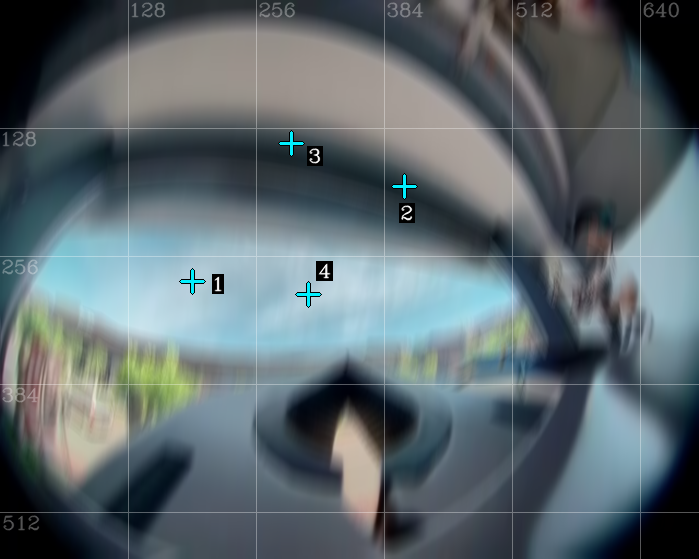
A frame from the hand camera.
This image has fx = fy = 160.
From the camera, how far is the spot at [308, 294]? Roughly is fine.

roughly 53 centimeters

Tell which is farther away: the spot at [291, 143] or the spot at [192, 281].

the spot at [192, 281]

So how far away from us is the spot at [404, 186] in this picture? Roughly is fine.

roughly 45 centimeters

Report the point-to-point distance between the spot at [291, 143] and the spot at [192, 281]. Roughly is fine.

roughly 49 centimeters

